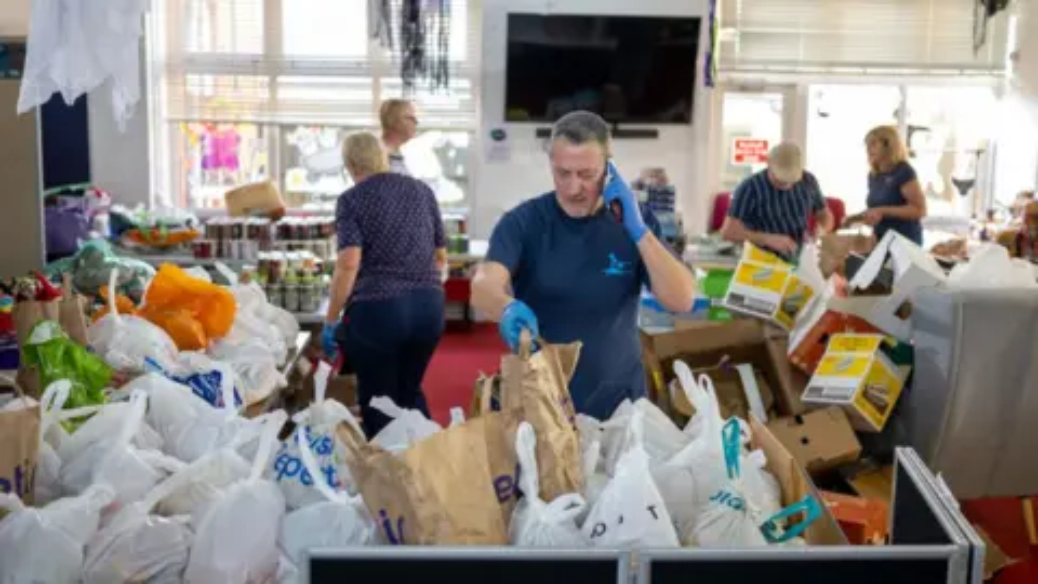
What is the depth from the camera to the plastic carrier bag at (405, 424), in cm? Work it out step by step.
Edge pixels: (371, 400), (440, 430)
Physical span across the line of sight ~ 13.1 cm
Span in pixels = sqrt((440 - 371)**2 + (430 - 400)**2) = 75 px
Focal length ~ 1200 px
Distance from the camera = focal length * physical span / span in pixels = 1200 * 13.1 / 75 = 209.6 cm
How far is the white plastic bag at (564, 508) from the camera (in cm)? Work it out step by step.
Edge pixels: (526, 421), (521, 547)
Physical span across the line of sight ~ 16.7 cm
Span in pixels = sqrt((526 - 521)**2 + (547 - 421)**2) = 126 px
Distance from the camera = focal length * physical span / span in pixels = 1200 * 16.7 / 126 = 159.0 cm
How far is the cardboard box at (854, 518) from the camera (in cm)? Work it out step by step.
Edge pixels: (822, 498), (888, 509)
Physical span across the line of sight ~ 15.0 cm
Span in pixels = sqrt((888 - 822)**2 + (509 - 498)**2) = 67 px
Distance from the camera = focal length * physical span / span in pixels = 1200 * 15.0 / 67 = 268.7 cm
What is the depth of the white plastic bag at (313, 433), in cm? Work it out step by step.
Edge pixels: (318, 362), (313, 502)
Physical span across the line of sight ~ 23.0 cm
Span in pixels = sqrt((318 - 313)**2 + (502 - 362)**2) = 140 px
Distance from the camera = focal length * physical span / span in pixels = 1200 * 23.0 / 140 = 197.1 cm
